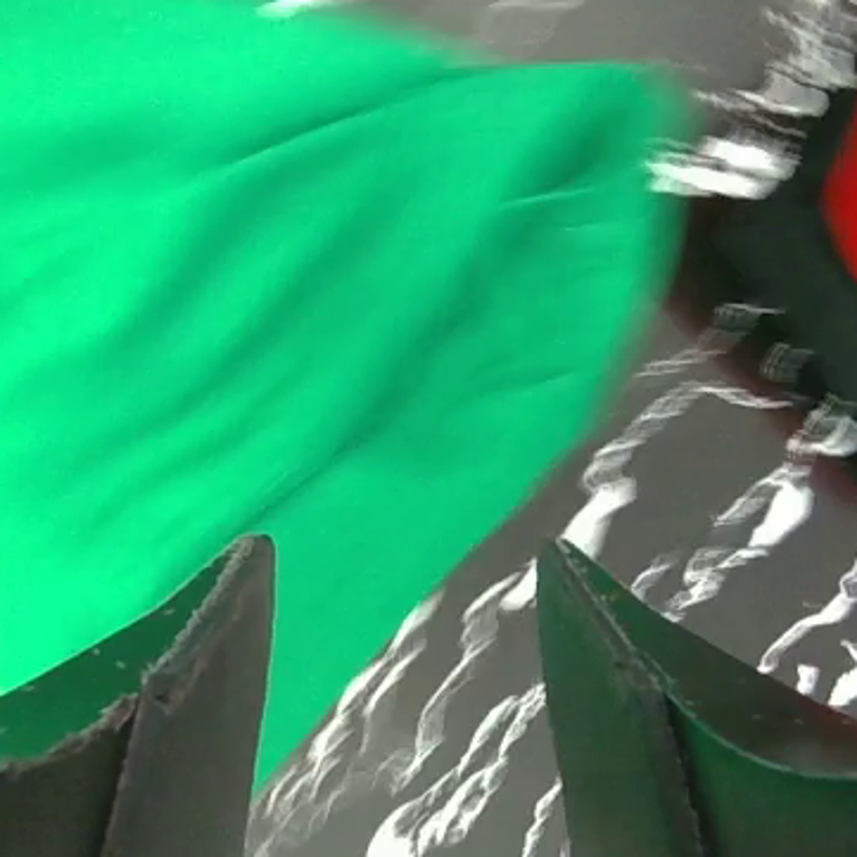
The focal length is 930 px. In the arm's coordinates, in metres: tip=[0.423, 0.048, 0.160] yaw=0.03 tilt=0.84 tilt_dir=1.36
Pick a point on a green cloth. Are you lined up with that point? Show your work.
Green cloth: pixel (67, 274)
Going straight down, the gripper lands at: (288, 476)
Error right in the image ~ -0.063 m
Error up in the image ~ 0.061 m
Image right, in the arm's axes = (cos(yaw), sin(yaw)) = (cos(0.03), sin(0.03)) = (1.000, 0.030)
Image up, in the arm's axes = (-sin(yaw), cos(yaw)) = (-0.030, 1.000)
Move = error right * image right + error up * image up = -0.063 * (1.000, 0.030) + 0.061 * (-0.030, 1.000) = (-0.065, 0.059) m
New position = tip + move = (0.423, 0.048) + (-0.065, 0.059) = (0.358, 0.107) m
Length of the move = sqrt((-0.065)**2 + 0.059**2) = 0.088 m
Lined up (within 0.02 m)? 0.088 >= 0.02, so no
